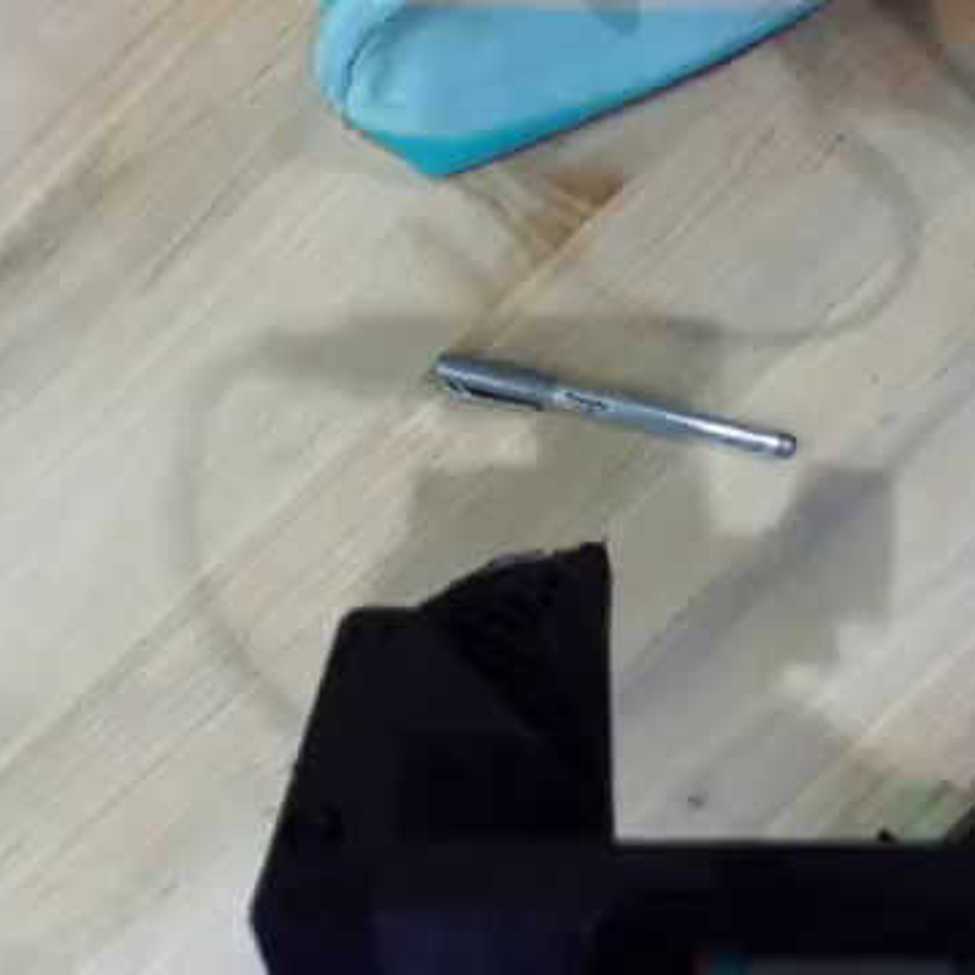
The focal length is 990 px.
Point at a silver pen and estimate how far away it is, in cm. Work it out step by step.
Position in the image: (616, 407)
Edge pixels: (432, 368), (796, 439)
Span in pixels = √((796 − 432)² + (439 − 368)²) = 371 px
Real span ≈ 14.3 cm
Distance = focal length × real span / span in pixels = 990 × 14.3 / 371 = 38.2 cm
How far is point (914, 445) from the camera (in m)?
0.401
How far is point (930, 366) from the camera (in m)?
0.399
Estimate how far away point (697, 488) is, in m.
0.392
